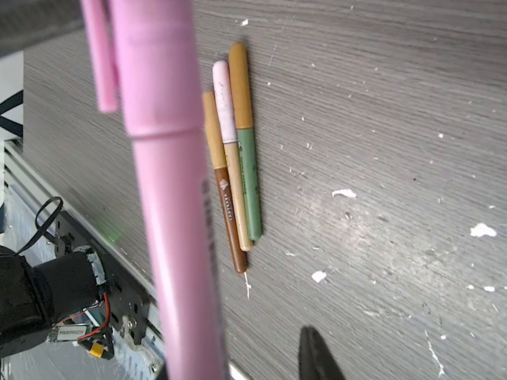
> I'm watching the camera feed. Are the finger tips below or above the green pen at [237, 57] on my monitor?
The finger tips appear below the green pen at [237, 57] in the frame.
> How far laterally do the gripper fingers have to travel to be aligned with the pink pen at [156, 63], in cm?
That's 1.6 cm to the left.
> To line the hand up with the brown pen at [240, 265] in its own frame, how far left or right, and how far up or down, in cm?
It's 1.5 cm to the left and 12.1 cm down in the gripper's frame.
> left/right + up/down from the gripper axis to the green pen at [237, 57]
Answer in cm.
To center the green pen at [237, 57] on the tool axis, the gripper moves 1.7 cm to the left and 2.4 cm up.
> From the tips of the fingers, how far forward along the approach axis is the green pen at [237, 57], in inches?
7.6 in ahead.
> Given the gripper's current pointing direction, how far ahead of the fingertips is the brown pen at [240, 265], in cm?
15.0 cm ahead.
